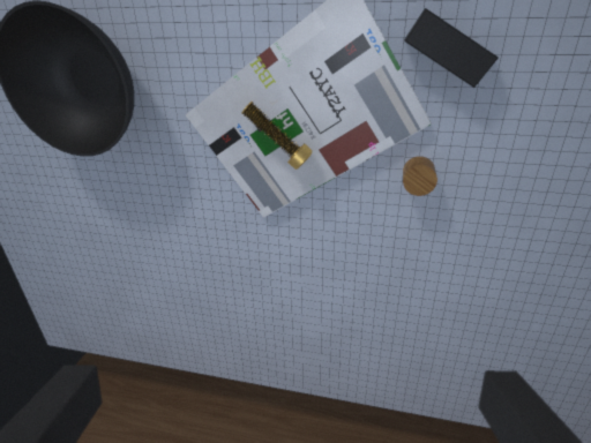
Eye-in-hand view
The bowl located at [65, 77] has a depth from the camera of 0.408 m.
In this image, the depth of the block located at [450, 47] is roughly 0.302 m.
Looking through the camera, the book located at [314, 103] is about 0.358 m away.
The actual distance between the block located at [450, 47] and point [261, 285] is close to 0.333 m.
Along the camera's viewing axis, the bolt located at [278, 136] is 0.363 m out.
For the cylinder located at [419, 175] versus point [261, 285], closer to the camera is the cylinder located at [419, 175].
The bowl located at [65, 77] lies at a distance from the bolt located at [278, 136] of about 0.242 m.
